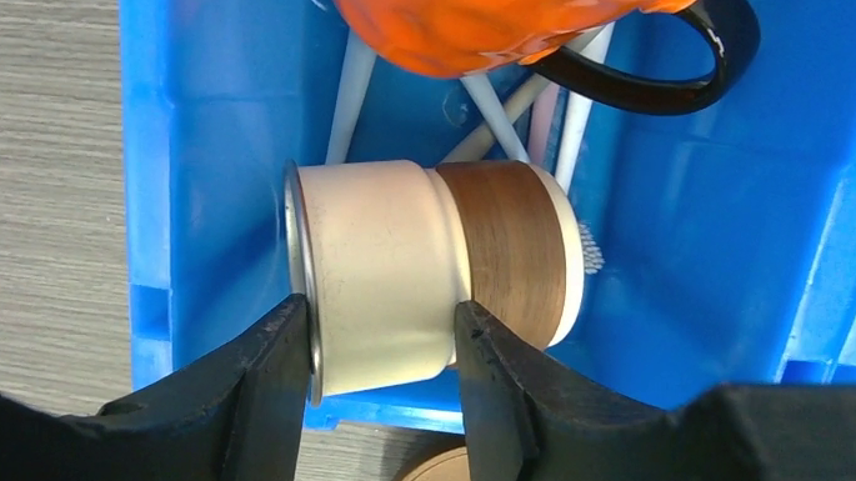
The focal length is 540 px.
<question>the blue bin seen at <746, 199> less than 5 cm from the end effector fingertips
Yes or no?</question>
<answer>No</answer>
